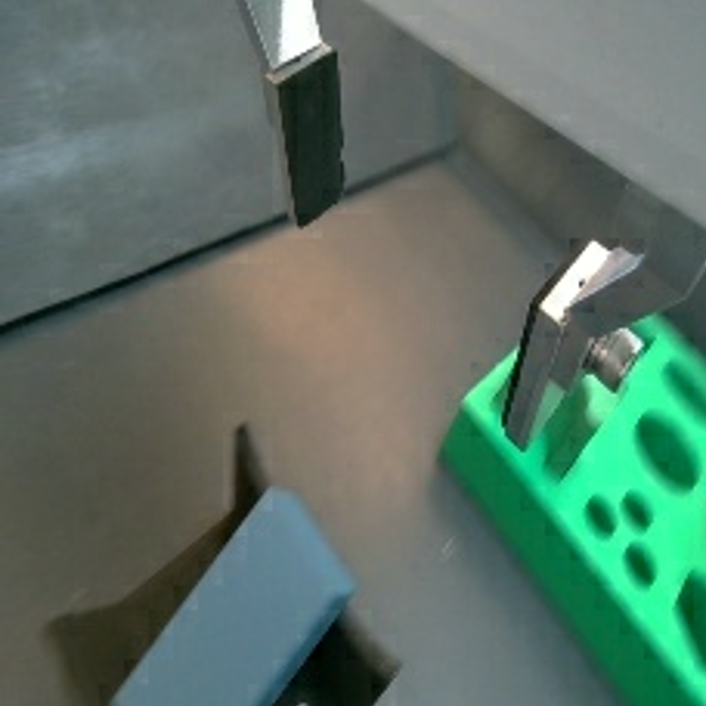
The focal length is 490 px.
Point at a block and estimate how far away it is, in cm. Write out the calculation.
Location: (274, 592)
Opposite edges: (181, 610), (283, 686)
Size in pixels = √((283 - 181)² + (686 - 610)²) = 127 px
Actual size ≈ 5.3 cm
Distance = focal length · actual size / size in pixels = 490 · 5.3 / 127 = 20.4 cm
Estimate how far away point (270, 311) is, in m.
0.392
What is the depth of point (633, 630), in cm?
29.2
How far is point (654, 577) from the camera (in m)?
0.307
